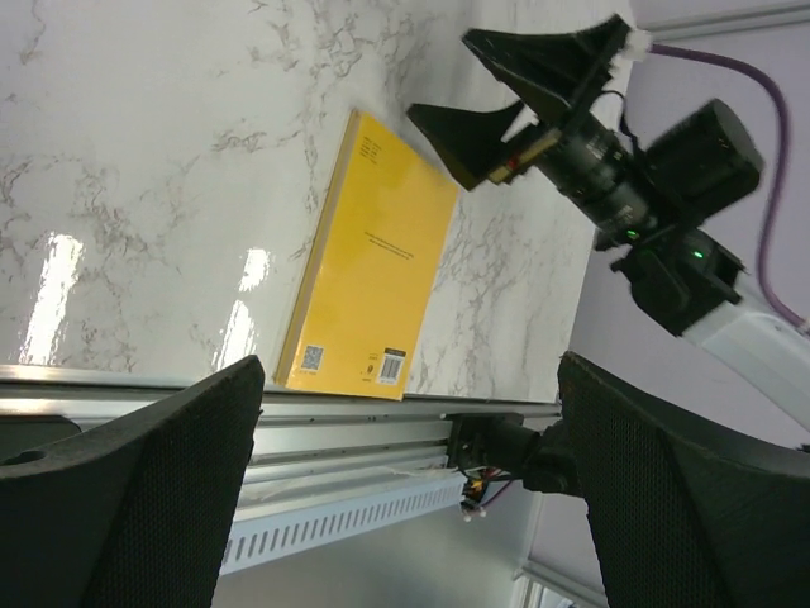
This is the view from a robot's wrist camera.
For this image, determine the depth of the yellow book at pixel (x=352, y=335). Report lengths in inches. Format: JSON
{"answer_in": 15.9}
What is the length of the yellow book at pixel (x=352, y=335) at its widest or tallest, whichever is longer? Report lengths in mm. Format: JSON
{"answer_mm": 214}
